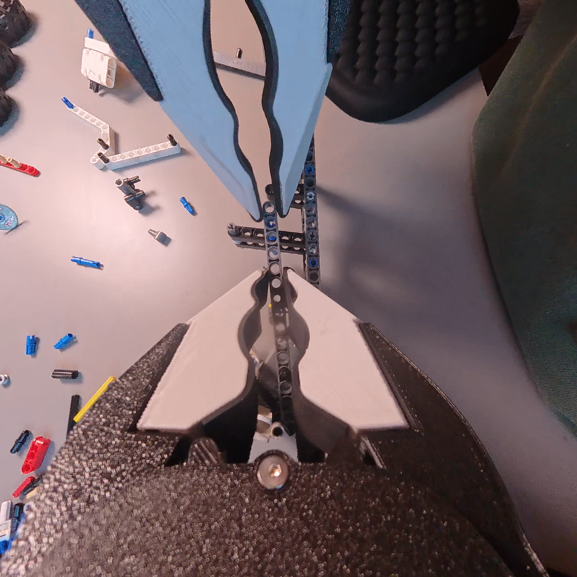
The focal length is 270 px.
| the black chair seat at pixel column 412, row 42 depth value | 25 cm. |
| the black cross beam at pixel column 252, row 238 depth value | 16 cm. |
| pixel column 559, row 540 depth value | 16 cm. |
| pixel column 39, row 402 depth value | 20 cm. |
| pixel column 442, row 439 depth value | 6 cm. |
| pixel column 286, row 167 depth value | 12 cm. |
